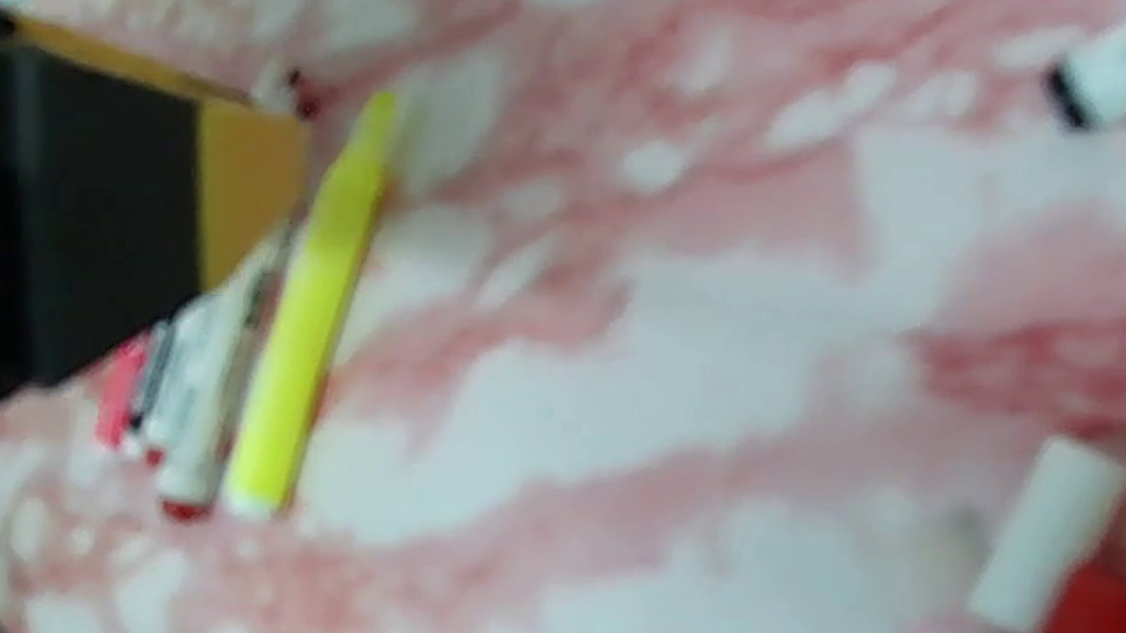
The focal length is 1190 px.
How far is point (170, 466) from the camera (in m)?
0.31
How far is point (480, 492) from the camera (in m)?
0.26
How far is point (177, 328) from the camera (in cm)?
32.9
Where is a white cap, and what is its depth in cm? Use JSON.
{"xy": [1077, 489], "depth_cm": 17.8}
